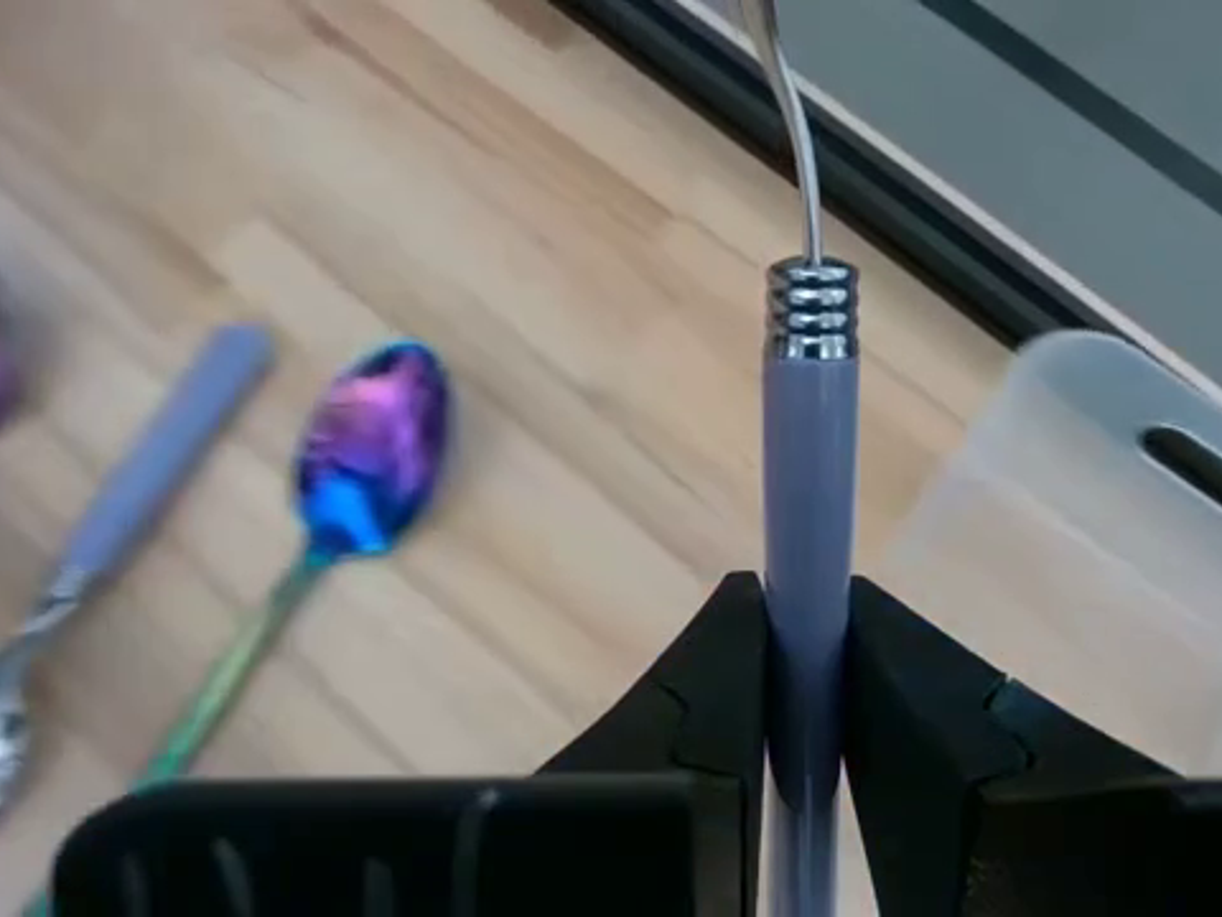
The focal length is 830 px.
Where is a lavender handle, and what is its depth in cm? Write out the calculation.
Location: (220, 378)
Edges: (74, 575), (256, 327)
Size in the image = √((256 - 74)² + (575 - 327)²) = 308 px
Real size ≈ 8.7 cm
Distance from the camera = focal length · real size / size in the image = 830 · 8.7 / 308 = 23.4 cm
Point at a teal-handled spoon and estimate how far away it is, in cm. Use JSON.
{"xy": [378, 424], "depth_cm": 23.1}
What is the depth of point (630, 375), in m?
0.271
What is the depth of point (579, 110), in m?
0.299
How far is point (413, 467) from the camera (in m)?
0.235
